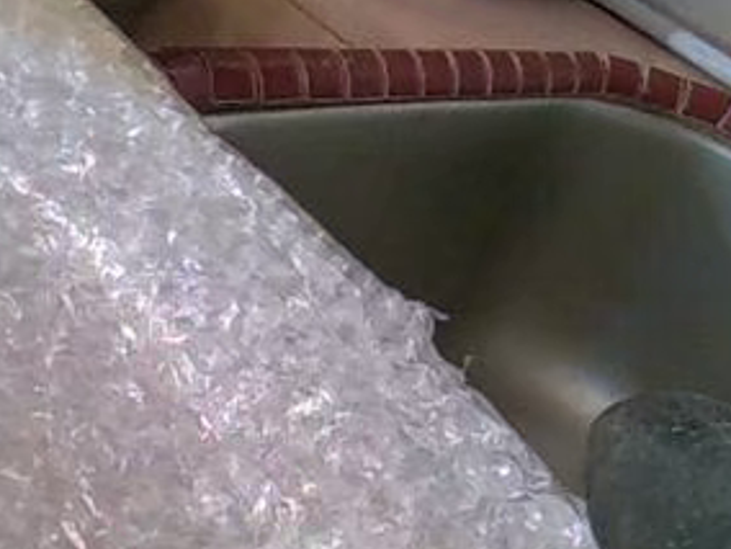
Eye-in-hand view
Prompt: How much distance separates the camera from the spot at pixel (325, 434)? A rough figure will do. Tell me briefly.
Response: About 15 cm from the camera.

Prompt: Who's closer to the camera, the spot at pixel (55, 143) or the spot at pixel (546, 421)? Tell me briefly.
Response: Should be the spot at pixel (55, 143).

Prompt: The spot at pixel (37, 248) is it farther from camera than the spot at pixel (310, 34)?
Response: No.

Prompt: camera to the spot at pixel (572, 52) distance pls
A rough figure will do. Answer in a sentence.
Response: The spot at pixel (572, 52) sits about 46 cm away.

